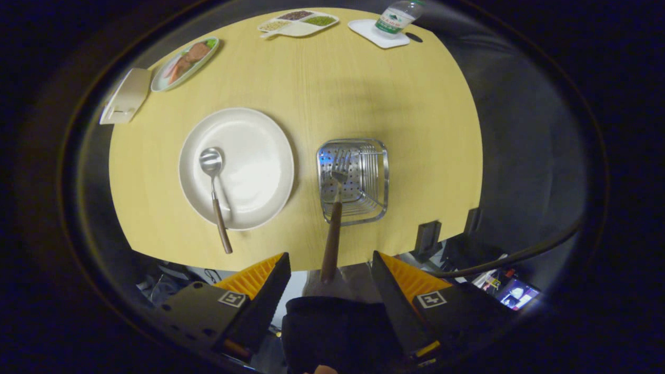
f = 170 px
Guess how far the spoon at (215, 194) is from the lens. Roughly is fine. 0.23 m
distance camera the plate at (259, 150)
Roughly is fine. 0.25 m
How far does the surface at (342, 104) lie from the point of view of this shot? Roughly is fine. 0.26 m
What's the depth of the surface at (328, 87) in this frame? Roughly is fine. 0.25 m
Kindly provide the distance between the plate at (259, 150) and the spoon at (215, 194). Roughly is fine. 0.11 m
